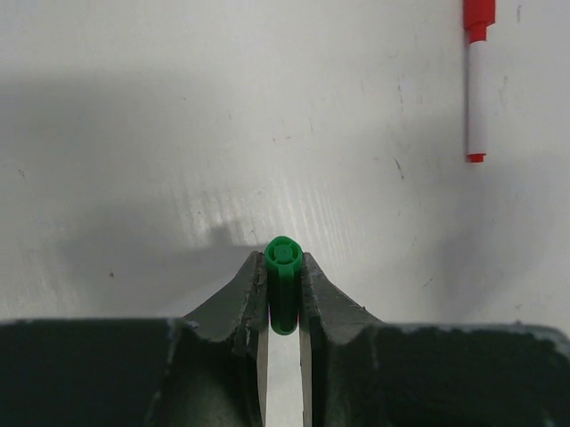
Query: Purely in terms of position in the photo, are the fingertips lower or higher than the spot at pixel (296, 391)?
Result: higher
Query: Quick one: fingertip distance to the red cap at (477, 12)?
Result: 18.4 cm
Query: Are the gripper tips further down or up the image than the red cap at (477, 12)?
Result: down
